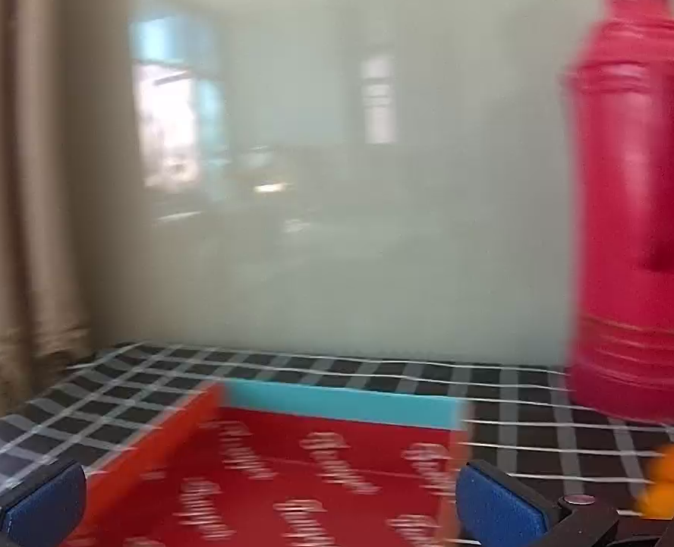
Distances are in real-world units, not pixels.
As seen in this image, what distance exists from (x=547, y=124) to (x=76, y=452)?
50.8 cm

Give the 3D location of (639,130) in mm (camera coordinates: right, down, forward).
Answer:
(216, -105, 354)

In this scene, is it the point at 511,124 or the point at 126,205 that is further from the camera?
the point at 126,205

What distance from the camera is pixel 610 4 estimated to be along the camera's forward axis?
1.301 ft

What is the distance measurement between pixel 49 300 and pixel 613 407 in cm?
59.5

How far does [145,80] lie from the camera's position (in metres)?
0.62

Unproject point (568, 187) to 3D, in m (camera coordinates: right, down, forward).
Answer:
(0.228, -0.087, 0.521)

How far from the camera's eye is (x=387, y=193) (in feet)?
1.87

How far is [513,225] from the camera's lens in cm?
54.1

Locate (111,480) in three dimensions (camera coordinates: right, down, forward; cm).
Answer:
(-11.0, 10.1, 25.0)

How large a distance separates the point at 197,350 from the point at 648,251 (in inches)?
18.29

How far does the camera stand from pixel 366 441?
1.140 ft

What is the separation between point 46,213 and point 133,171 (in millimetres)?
117

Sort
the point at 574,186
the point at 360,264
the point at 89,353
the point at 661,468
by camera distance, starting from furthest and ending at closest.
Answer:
the point at 89,353 > the point at 360,264 > the point at 574,186 > the point at 661,468

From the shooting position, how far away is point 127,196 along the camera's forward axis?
2.145 ft

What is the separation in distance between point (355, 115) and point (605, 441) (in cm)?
38.5

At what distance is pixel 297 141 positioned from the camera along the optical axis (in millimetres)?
589

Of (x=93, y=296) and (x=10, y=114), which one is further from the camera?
(x=93, y=296)

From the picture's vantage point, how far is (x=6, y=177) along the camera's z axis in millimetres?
560

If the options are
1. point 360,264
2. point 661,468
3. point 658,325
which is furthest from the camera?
point 360,264

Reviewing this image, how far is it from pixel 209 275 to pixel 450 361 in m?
0.29

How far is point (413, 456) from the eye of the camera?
1.117ft

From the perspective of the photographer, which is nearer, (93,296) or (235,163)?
(235,163)
